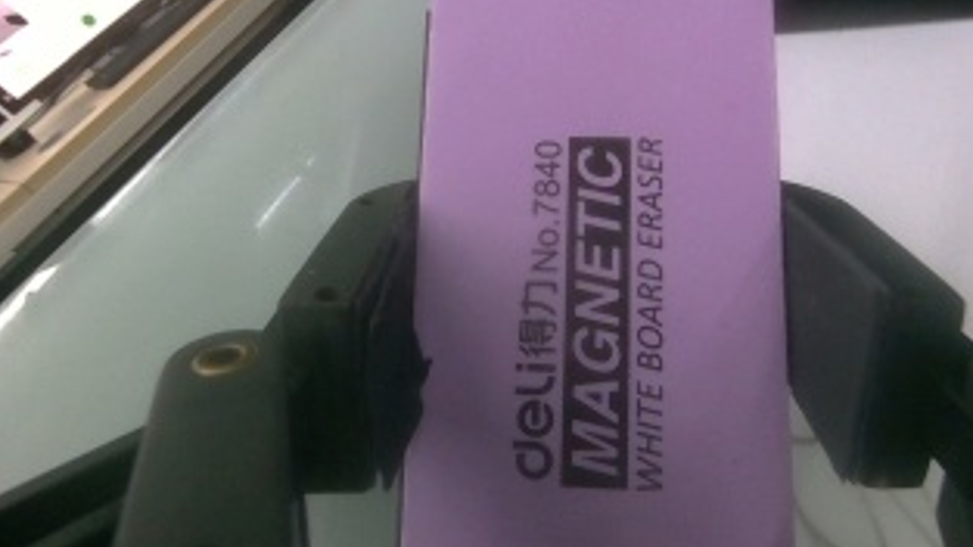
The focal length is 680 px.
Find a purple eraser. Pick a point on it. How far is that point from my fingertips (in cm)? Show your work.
Where the fingertips would meet: at (586, 228), depth ≈ 11.2 cm
Purple eraser: at (601, 452), depth ≈ 7.6 cm
Ahead = object depth - fingertip depth = 7.6 - 11.2 = -3.6 cm
Right of the fingertips ≈ -0.2 cm
Down from the fingertips ≈ 2.3 cm
Straight-line distance = √(ahead² + right² + down²) = √((-3.6)² + (-0.2)² + 2.3²) = 4.3 cm
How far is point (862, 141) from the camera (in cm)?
39.9
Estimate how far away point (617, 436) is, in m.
0.077
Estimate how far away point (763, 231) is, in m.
0.080
